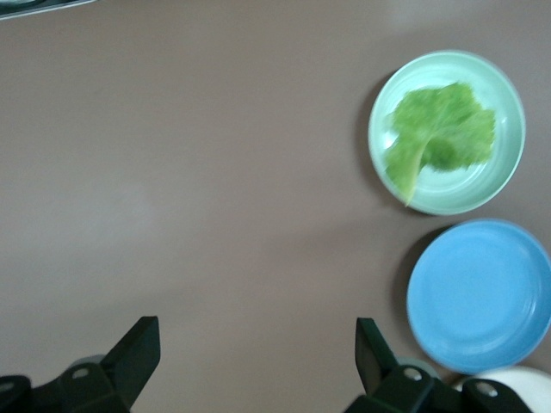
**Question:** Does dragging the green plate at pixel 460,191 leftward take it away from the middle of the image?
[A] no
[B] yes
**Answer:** [A] no

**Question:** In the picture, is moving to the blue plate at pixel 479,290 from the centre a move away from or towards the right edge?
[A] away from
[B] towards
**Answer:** [B] towards

